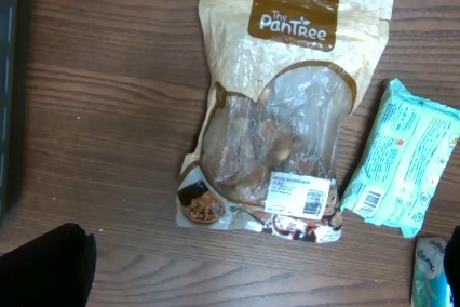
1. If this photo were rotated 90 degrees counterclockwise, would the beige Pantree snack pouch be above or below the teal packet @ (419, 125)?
below
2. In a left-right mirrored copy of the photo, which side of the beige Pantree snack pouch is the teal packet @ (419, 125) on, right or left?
left
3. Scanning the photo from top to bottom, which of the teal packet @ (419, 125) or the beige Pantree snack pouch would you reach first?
the beige Pantree snack pouch
